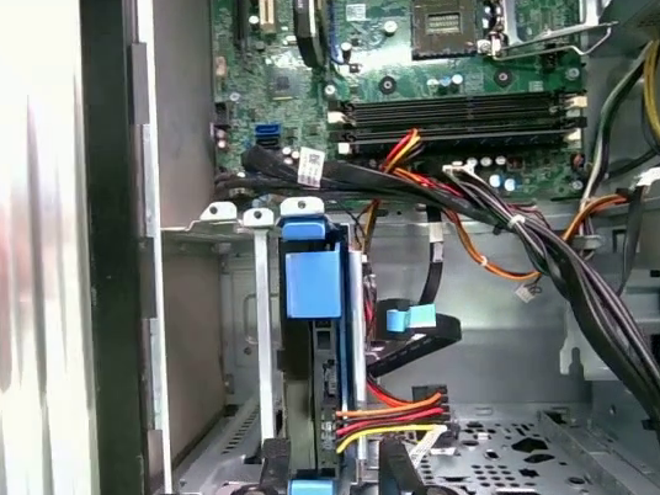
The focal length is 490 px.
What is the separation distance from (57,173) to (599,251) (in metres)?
0.377

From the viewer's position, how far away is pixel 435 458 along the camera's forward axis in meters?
0.277

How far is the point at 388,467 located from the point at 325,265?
0.276 feet

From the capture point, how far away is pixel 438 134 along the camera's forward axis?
32.3 cm

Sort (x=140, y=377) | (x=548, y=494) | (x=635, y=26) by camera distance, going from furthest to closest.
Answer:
(x=635, y=26) → (x=548, y=494) → (x=140, y=377)

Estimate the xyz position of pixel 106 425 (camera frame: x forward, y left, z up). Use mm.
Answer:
(181, 86, -69)

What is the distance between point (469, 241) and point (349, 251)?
131 millimetres

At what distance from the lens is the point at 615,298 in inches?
9.48

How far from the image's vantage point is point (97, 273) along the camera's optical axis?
18.2 centimetres

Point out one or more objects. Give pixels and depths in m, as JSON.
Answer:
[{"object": "disk", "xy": [314, 289], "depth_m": 0.194}]

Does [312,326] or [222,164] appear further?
[222,164]

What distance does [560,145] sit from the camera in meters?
0.324

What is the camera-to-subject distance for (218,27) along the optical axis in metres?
0.340

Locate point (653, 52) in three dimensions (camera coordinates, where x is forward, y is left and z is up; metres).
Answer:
(0.308, -0.195, 0.118)

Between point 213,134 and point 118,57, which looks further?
point 213,134

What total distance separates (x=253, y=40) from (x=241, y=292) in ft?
0.576

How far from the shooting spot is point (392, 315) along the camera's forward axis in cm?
16.2

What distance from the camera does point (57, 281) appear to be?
14.33 inches
